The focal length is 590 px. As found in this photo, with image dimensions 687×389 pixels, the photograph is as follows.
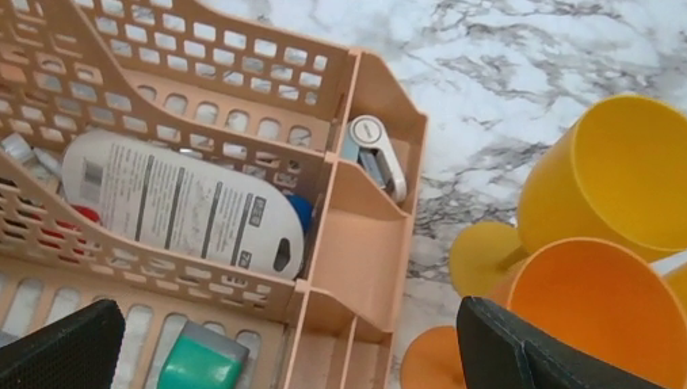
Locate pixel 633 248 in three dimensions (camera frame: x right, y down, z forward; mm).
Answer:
(131, 25, 269)

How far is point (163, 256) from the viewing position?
1.005ft

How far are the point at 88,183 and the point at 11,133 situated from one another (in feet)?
0.22

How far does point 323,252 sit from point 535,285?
14.5 cm

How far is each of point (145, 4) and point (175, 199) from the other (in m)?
0.13

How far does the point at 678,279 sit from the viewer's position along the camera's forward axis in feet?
0.93

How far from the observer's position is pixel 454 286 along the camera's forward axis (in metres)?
0.42

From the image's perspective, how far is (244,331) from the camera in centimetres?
37.4

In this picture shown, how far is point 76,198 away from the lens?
37.6 cm

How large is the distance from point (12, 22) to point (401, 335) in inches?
11.59

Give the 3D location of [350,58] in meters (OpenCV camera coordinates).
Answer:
(0.004, -0.086, 0.384)

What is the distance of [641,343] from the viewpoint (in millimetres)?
273

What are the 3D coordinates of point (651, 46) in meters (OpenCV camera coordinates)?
(0.285, -0.136, 0.567)

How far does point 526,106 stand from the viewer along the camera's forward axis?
50.6cm

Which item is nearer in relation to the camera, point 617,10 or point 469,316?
point 469,316

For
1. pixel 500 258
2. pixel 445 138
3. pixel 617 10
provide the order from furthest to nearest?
pixel 617 10 > pixel 445 138 > pixel 500 258

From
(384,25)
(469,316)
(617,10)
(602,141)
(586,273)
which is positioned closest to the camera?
(469,316)

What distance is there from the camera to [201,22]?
0.38 m

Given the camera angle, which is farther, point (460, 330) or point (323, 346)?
point (323, 346)

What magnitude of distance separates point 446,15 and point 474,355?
1.464 feet

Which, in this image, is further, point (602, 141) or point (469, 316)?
point (602, 141)

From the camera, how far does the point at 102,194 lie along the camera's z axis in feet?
1.21

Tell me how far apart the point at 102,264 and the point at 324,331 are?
142 millimetres
